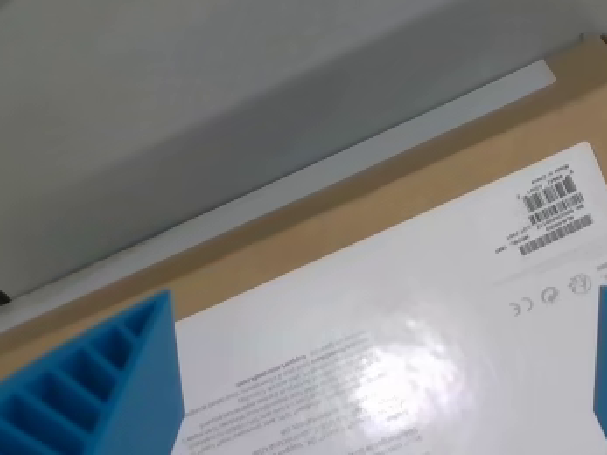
the camera and the cardboard box at pixel column 343, row 321 more than 10 centimetres apart? True or false?
True.
What's the distance between the cardboard box at pixel column 343, row 321 and point column 272, row 104? (Unit: centimetres)
Approx. 8.6 centimetres.
If I drew a straight line from point column 462, row 438 to point column 11, row 139, how long would it be? (Unit: centimetres)
Approx. 18.9 centimetres.
For this image, determine the depth of point column 251, row 326. (Unit: centimetres)
Approx. 34.1 centimetres.
how far away is point column 462, row 438 from the camera in this shot
(Unit: centimetres)
Approx. 34.9 centimetres.
